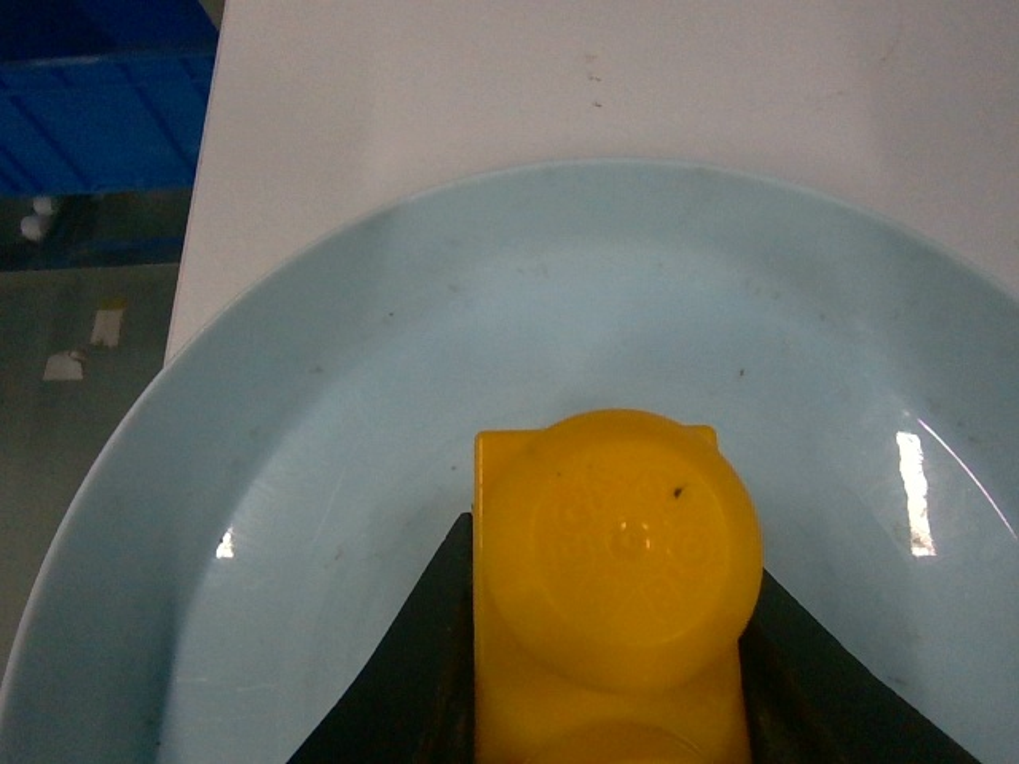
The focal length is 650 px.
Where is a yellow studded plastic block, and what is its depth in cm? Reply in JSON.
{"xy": [616, 534], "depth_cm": 6.6}
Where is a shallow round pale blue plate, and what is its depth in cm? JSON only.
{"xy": [263, 510], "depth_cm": 12.0}
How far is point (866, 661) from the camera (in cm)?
10.5
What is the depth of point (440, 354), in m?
0.127
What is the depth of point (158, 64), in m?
0.588
